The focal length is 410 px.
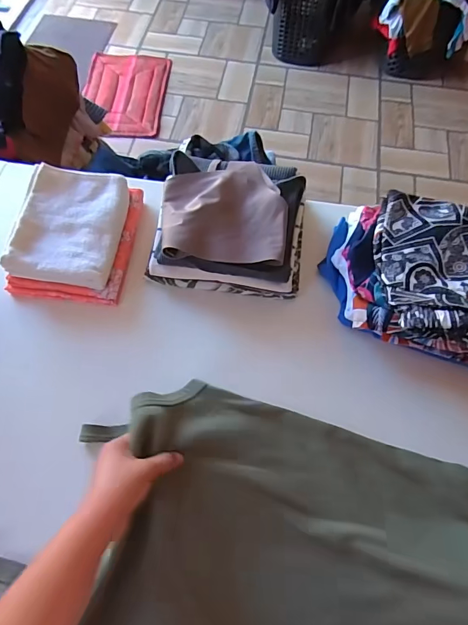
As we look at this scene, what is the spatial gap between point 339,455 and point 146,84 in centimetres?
197.6

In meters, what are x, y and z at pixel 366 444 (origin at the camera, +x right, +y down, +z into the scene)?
(0.171, 0.170, 0.533)

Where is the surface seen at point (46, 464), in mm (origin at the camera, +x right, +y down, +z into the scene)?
(-241, 195, 530)

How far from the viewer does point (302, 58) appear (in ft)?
6.488

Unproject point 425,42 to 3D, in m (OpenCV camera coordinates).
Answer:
(0.829, -1.168, 1.788)

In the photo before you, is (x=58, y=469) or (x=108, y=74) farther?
(x=108, y=74)

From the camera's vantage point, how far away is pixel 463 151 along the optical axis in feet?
5.862

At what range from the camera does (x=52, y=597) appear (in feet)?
1.028

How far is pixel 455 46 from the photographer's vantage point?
1807 mm

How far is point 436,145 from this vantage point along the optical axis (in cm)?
181.1

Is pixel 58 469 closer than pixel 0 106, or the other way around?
pixel 58 469

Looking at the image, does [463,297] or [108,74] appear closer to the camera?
[463,297]

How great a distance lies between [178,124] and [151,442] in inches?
67.04

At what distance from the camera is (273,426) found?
0.515m

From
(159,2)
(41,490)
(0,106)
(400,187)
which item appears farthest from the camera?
(159,2)

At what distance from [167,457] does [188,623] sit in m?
0.178

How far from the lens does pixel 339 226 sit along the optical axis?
2.154 ft

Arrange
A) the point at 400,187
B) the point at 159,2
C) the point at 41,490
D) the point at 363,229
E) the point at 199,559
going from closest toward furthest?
the point at 199,559 → the point at 41,490 → the point at 363,229 → the point at 400,187 → the point at 159,2

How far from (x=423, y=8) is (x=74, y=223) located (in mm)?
1817

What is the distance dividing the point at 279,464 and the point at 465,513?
0.726 feet

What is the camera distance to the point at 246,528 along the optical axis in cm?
46.0

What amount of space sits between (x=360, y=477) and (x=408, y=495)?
0.192 ft

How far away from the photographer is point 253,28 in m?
2.148
